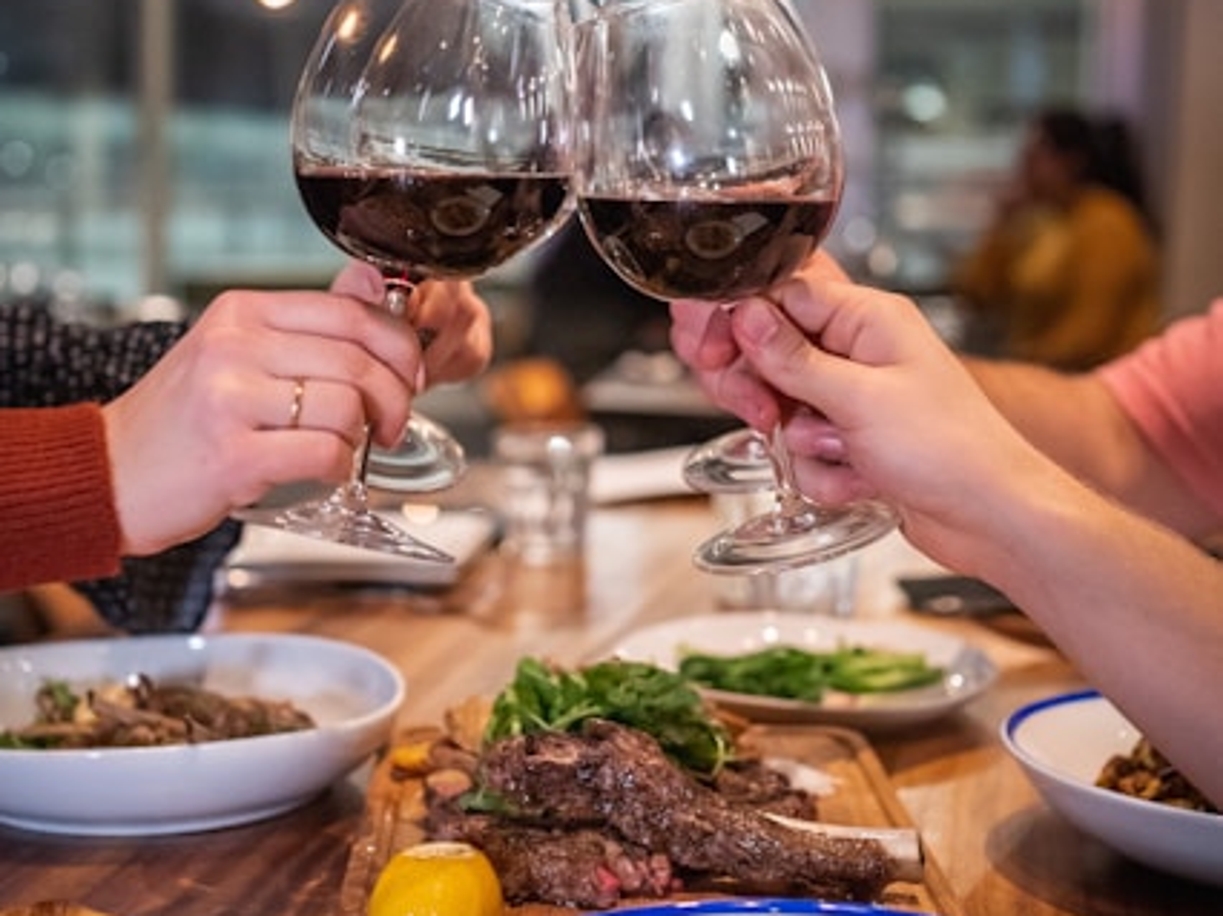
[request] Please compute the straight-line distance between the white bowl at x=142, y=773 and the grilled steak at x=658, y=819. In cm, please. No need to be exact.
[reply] About 22 cm
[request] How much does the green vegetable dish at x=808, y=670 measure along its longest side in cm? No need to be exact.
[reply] About 13 cm
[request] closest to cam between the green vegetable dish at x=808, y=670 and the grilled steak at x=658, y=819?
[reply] The grilled steak
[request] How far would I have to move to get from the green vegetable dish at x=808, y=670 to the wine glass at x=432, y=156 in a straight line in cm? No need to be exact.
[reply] About 42 cm
